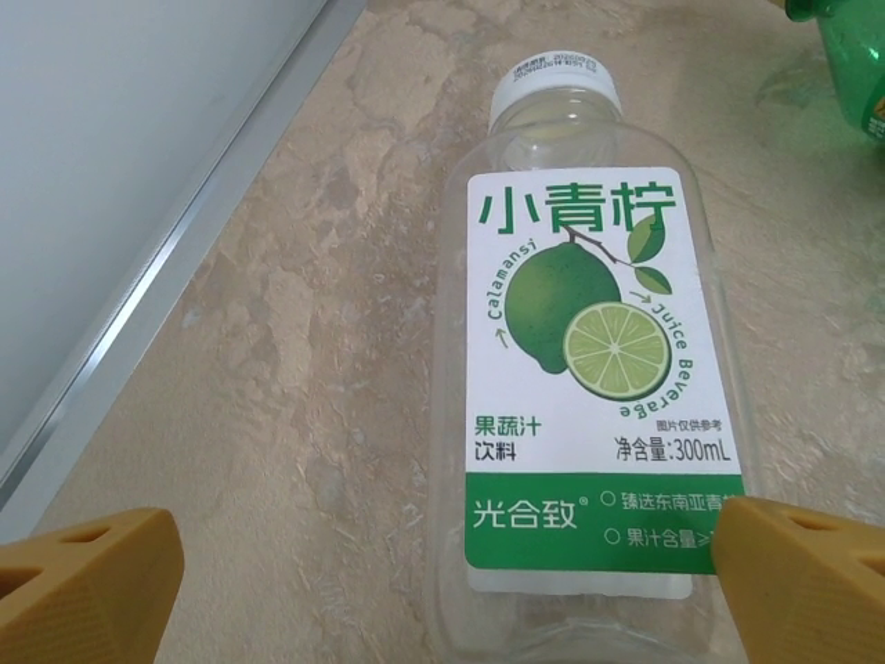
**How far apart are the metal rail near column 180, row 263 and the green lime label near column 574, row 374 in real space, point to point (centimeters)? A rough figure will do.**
18 centimetres

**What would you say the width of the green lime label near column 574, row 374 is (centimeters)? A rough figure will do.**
5 centimetres

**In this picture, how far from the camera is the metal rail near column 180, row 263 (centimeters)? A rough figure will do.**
22 centimetres

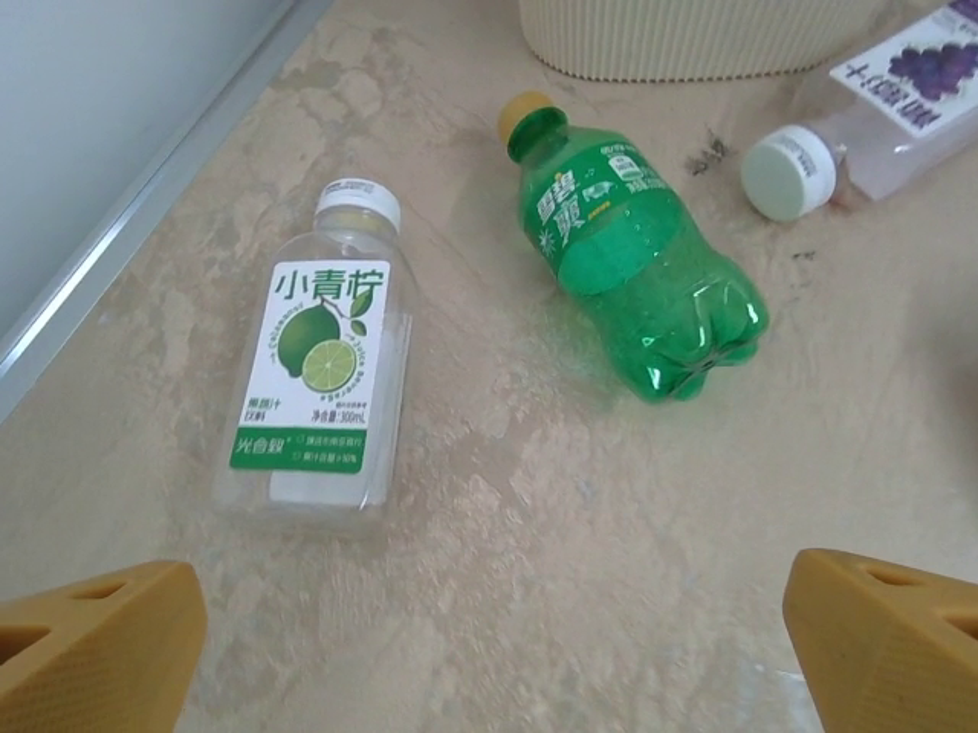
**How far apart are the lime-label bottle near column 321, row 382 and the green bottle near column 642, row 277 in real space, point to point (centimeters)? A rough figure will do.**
13 centimetres

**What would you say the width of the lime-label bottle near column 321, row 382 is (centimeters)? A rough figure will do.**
6 centimetres

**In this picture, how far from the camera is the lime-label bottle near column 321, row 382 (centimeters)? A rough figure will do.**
23 centimetres

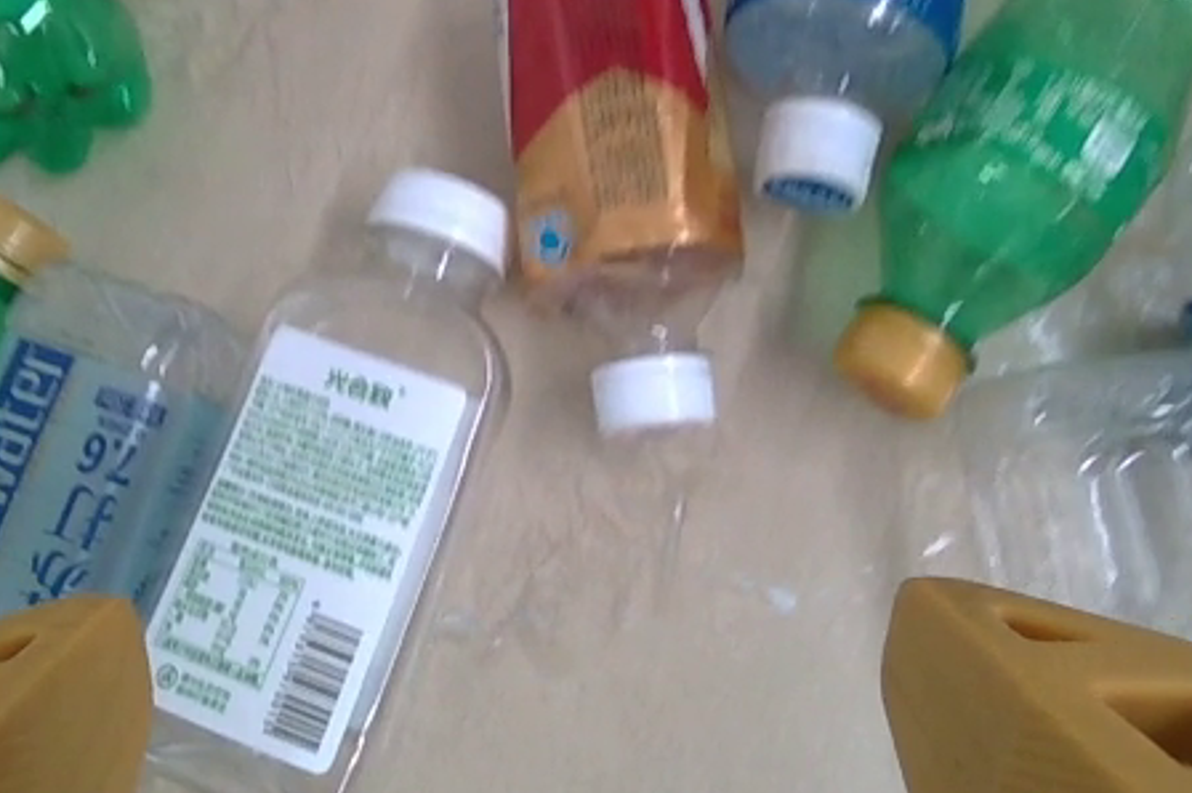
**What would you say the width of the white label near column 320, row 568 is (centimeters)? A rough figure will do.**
5 centimetres

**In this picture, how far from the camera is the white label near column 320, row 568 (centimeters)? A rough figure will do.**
24 centimetres

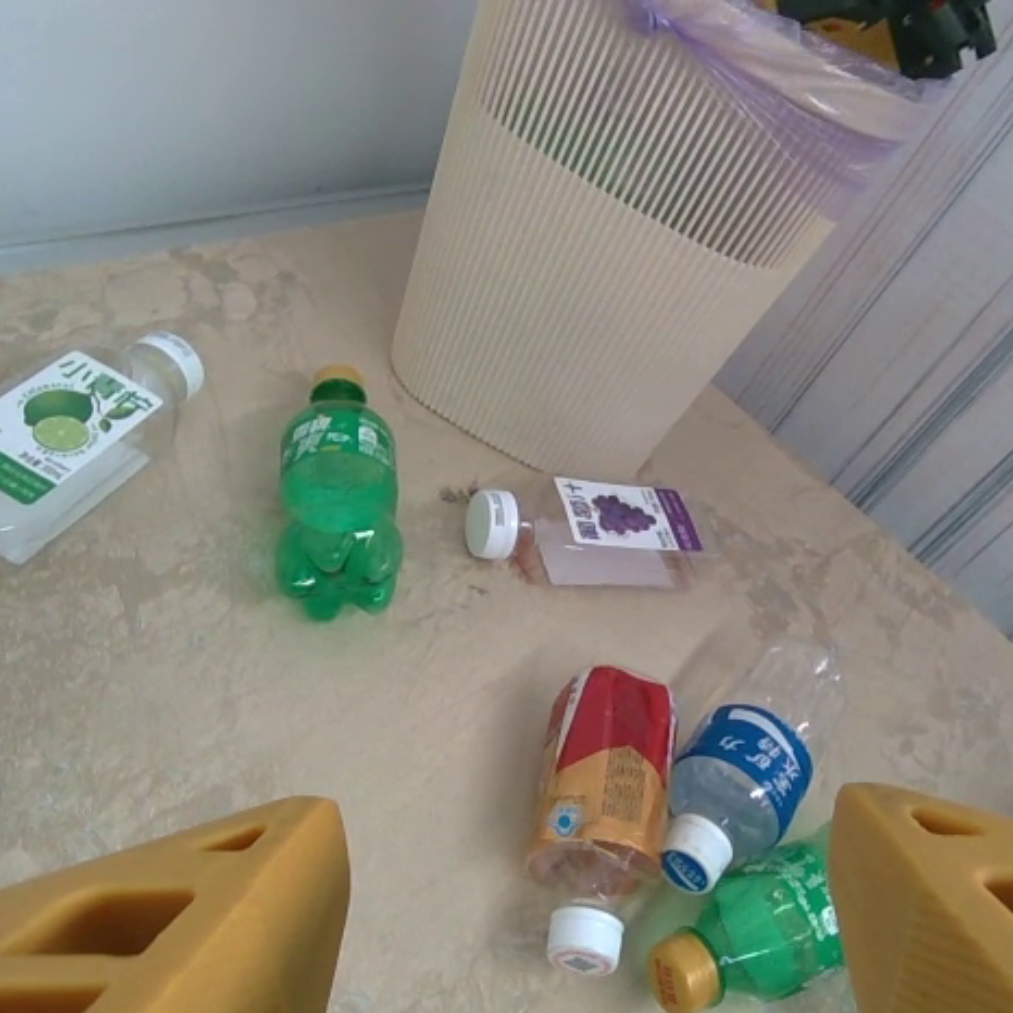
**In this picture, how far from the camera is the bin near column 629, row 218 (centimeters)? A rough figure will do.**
44 centimetres

